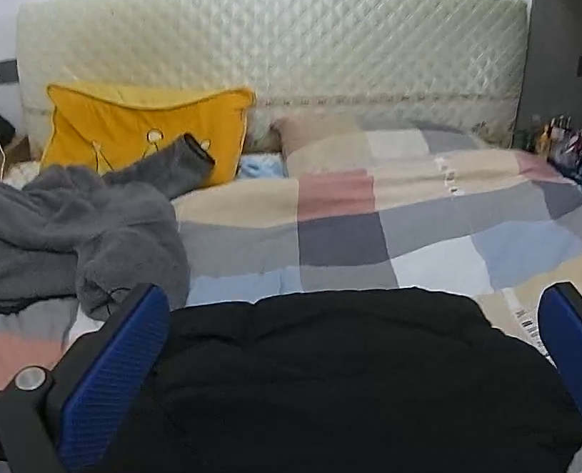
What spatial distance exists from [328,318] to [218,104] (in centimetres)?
84.8

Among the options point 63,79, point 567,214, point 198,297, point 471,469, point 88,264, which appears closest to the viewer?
point 471,469

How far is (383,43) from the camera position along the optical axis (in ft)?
4.10

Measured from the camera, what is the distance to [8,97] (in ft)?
4.31

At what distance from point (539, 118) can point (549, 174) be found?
0.51 metres

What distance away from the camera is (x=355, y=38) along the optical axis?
1241 millimetres

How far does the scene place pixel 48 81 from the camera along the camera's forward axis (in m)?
1.19

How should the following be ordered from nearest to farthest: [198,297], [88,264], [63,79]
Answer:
1. [88,264]
2. [198,297]
3. [63,79]

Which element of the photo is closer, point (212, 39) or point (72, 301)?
point (72, 301)

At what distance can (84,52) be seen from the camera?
46.14 inches

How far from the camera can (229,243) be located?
904 millimetres

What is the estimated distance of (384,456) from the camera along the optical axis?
1.227 feet

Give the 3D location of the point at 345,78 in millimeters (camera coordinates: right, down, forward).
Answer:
(167, -490, 1299)

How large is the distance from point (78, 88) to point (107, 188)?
407 millimetres

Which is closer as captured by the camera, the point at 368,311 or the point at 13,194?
the point at 368,311

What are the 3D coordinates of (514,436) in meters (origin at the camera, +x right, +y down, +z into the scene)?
(0.225, 0.226, 0.391)

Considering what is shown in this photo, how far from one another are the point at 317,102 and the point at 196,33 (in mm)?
438

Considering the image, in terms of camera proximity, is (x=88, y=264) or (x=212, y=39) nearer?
(x=88, y=264)

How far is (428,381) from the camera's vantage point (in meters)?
0.43

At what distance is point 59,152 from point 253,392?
1.03 m

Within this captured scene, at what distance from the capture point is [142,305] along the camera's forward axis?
0.11 metres

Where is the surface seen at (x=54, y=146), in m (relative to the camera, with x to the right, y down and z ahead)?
(-0.707, -0.233, 1.146)

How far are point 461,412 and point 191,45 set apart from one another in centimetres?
119.7
